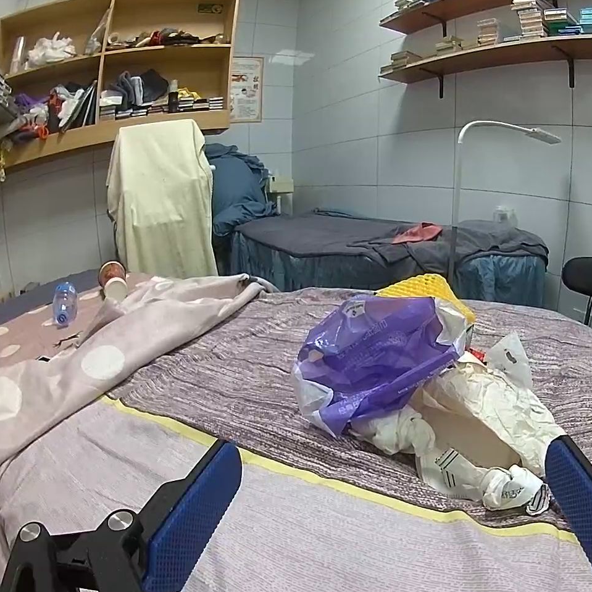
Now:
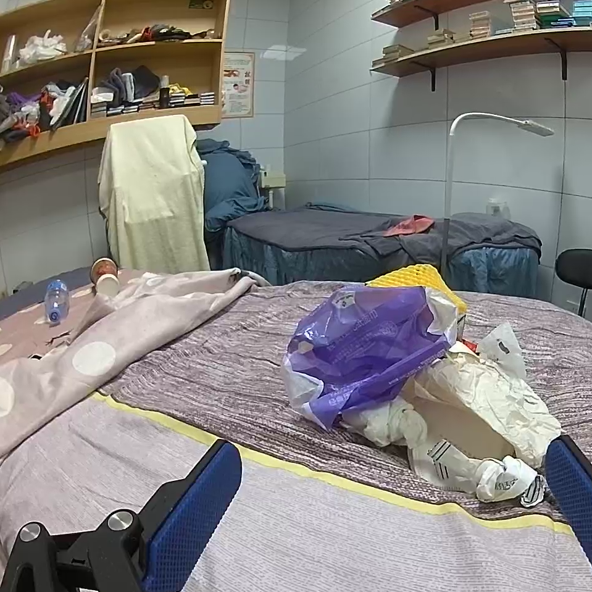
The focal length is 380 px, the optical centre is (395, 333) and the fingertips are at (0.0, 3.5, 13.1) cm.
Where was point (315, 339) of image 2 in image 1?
[325, 348]
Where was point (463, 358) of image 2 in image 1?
[471, 368]
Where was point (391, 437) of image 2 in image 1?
[399, 446]
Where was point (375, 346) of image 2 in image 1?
[385, 355]
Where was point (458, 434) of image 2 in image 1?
[465, 443]
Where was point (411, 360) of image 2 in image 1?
[420, 369]
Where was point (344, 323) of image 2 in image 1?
[354, 332]
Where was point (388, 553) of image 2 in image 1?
[396, 559]
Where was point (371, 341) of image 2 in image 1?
[381, 351]
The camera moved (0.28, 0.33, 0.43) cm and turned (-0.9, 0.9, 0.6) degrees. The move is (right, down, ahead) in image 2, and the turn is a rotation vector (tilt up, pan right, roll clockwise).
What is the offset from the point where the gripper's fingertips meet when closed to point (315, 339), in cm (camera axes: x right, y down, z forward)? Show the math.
Match in image 1: (325, 348)
Lens distortion: small
With the camera's turn undone = (325, 348) rotated by (0.9, -0.9, -0.6) degrees = (319, 343)
Parallax in x = 319 - 315 = 4 px, too small to triangulate
Estimated depth ≈ 32.0 cm
Right of the camera ≈ -6.9 cm
Down from the camera ≈ 0.4 cm
Offset = (right, down, depth) - fingertips = (-6.9, 0.4, 32.0) - (0.0, 3.5, 13.1) = (-6.9, -3.1, 18.9) cm
Between the fingers? no
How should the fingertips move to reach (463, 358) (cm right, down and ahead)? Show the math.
Match in image 1: (471, 368)
Lens distortion: small
With the camera's turn undone = (471, 368) rotated by (0.9, -0.9, -0.6) degrees = (465, 361)
Parallax in y = 361 - 358 = 3 px, too small to triangulate
Estimated depth ≈ 32.3 cm
Right of the camera = (x - centre x) * depth / focal length = (463 - 395) * 32.3 / 380 = 5.8 cm
Down from the camera = (y - centre y) * depth / focal length = (358 - 333) * 32.3 / 380 = 2.1 cm
Offset = (right, down, depth) - fingertips = (5.8, 2.1, 32.3) - (0.0, 3.5, 13.1) = (5.8, -1.4, 19.2) cm
Between the fingers? no
